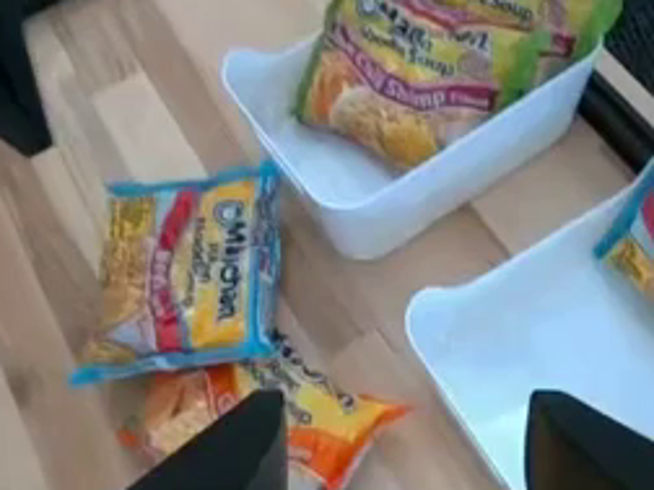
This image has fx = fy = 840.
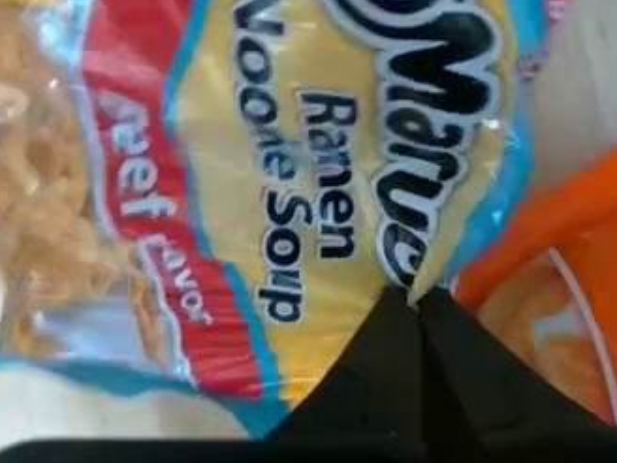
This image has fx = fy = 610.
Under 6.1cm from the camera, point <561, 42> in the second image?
no

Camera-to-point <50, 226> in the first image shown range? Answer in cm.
57.4cm

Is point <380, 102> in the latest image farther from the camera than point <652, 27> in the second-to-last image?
no

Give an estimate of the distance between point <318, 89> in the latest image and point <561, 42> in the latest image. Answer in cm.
6.5cm

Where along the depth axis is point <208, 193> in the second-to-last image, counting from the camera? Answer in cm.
52.1cm

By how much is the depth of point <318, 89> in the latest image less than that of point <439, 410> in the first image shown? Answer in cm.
37.9cm

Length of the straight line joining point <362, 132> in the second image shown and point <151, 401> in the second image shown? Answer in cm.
11.4cm

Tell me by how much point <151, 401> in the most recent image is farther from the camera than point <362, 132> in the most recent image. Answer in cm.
7.8cm

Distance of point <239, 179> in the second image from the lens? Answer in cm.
10.9cm

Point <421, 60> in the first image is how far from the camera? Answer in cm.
49.2cm

